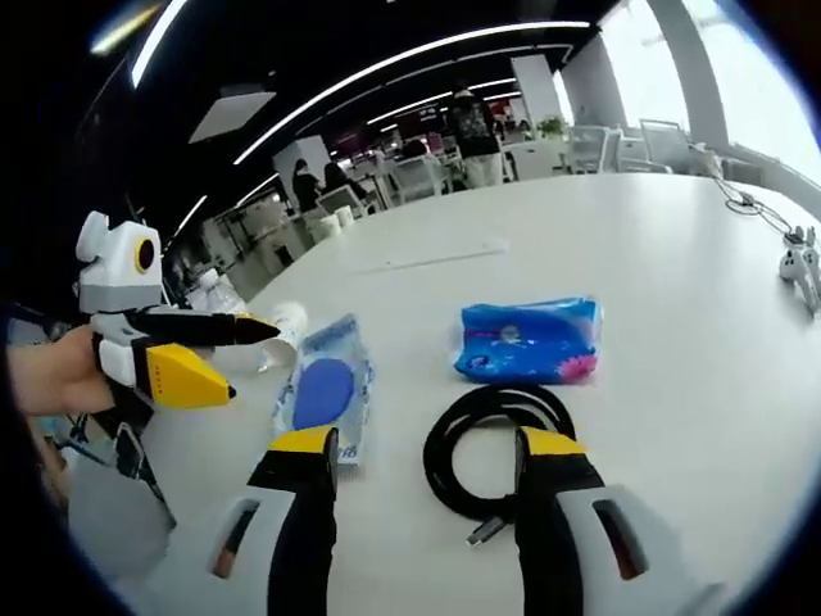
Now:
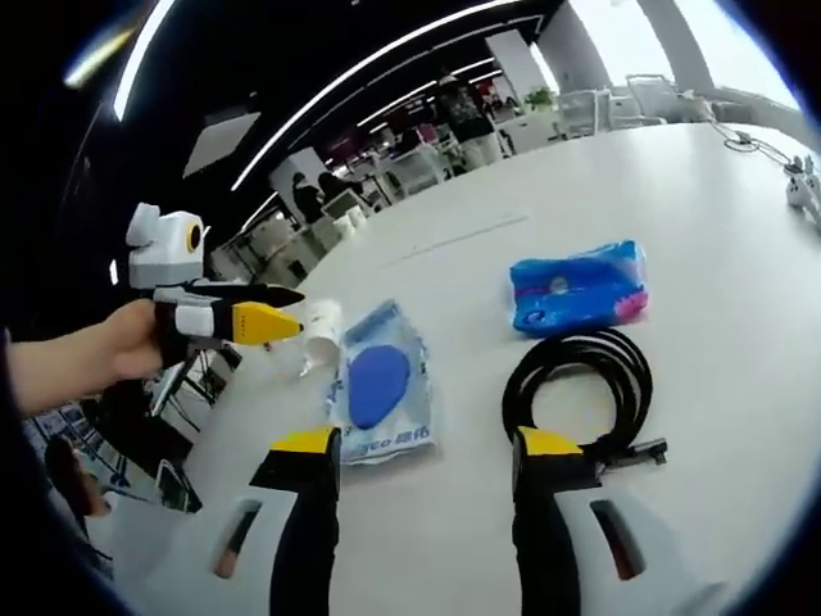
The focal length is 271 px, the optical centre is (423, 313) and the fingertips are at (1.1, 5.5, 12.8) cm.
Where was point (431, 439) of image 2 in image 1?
[357, 460]
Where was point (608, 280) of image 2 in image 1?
[560, 337]
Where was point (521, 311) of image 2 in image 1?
[467, 353]
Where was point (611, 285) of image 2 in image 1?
[561, 343]
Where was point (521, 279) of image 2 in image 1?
[472, 321]
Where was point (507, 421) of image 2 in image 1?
[427, 459]
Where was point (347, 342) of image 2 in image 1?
[304, 348]
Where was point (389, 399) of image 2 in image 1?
[330, 414]
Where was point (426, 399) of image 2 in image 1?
[361, 421]
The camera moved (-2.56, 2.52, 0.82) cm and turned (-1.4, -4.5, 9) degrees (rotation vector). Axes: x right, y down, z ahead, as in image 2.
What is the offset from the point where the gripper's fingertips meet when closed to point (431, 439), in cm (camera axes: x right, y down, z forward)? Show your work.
Match in image 1: (357, 460)
Lens distortion: too large to triangulate
Estimated depth ≈ 18.8 cm
Right of the camera ≈ 0.6 cm
Down from the camera ≈ 9.5 cm
From the fingertips = (right, down, depth) − fingertips = (0.6, 9.5, 18.8) − (1.1, 5.5, 12.8) = (-0.5, 4.0, 6.0) cm
Between the fingers? no
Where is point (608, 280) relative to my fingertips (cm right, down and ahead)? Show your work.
Match in image 1: (560, 337)
Lens distortion: too large to triangulate
Estimated depth ≈ 20.6 cm
Right of the camera ≈ 17.0 cm
Down from the camera ≈ -3.0 cm
From the fingertips = (right, down, depth) − fingertips = (17.0, -3.0, 20.6) − (1.1, 5.5, 12.8) = (15.9, -8.5, 7.8) cm
Between the fingers? no
